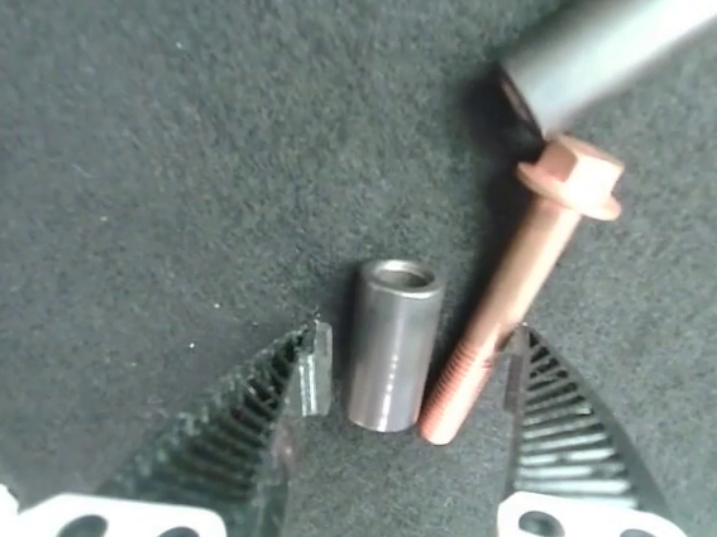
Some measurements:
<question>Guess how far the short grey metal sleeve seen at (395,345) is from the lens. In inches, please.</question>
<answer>5.1 in or so.</answer>
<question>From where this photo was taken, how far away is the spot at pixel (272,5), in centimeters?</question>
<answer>Close to 11.7 cm.</answer>
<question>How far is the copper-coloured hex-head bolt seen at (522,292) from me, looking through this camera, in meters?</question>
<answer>0.130 m.</answer>
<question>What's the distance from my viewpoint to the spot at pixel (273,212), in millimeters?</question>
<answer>Around 132 mm.</answer>
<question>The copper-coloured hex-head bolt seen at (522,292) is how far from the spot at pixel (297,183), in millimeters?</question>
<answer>Straight line: 57 mm.</answer>
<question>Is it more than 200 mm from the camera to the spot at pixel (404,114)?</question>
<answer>No.</answer>
